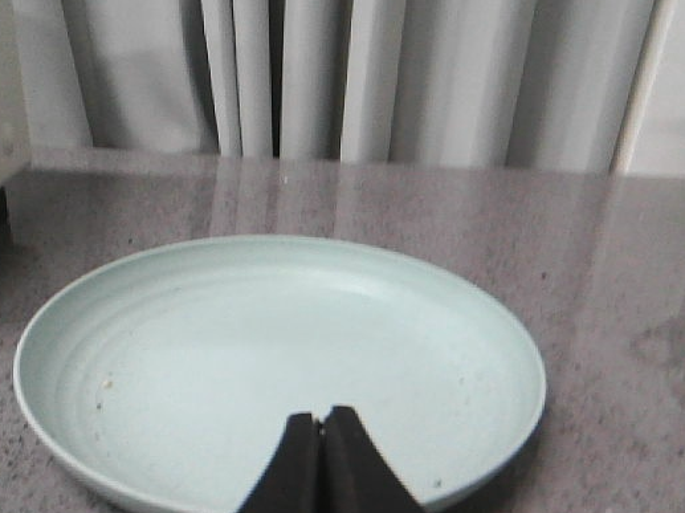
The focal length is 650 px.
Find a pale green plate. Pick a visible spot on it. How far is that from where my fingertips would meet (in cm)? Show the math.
Where the fingertips would meet: pixel (328, 459), depth ≈ 11.7 cm
Pale green plate: pixel (162, 370), depth ≈ 28.0 cm
Forward = object depth - fingertip depth = 28.0 - 11.7 = 16.3 cm
Right of the fingertips ≈ -7.1 cm
Down from the fingertips ≈ 0.6 cm
Distance = √(forward² + right² + down²) = √(16.3² + (-7.1)² + 0.6²) = 17.8 cm
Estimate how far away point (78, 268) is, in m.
0.371
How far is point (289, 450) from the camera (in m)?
0.096
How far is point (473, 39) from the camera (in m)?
0.589
